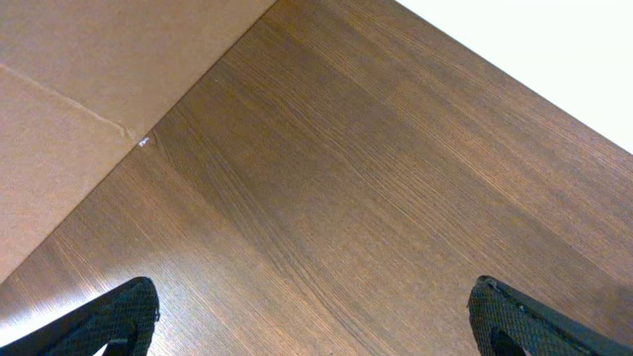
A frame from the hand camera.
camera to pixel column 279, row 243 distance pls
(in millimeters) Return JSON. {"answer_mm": 447}
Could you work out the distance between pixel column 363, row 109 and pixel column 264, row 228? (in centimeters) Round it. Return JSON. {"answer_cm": 23}
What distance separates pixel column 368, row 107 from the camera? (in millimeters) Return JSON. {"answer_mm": 476}
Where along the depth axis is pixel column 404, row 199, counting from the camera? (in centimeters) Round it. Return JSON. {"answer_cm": 44}
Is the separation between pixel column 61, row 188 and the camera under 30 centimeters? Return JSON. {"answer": false}
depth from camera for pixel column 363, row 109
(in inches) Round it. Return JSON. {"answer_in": 19}
